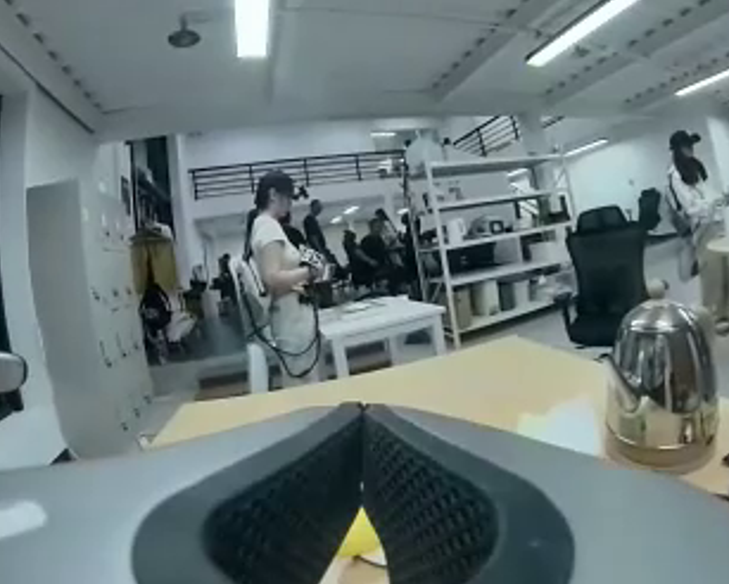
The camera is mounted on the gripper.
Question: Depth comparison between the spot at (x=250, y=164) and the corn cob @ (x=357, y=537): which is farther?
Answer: the spot at (x=250, y=164)

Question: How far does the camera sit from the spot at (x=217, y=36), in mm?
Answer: 2143 mm

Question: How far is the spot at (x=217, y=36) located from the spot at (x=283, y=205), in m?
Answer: 1.585 m

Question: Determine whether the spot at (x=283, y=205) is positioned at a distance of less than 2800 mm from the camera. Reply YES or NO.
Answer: YES

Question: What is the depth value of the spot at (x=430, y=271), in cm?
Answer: 394.8 cm

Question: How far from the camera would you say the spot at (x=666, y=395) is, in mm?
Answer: 361 mm

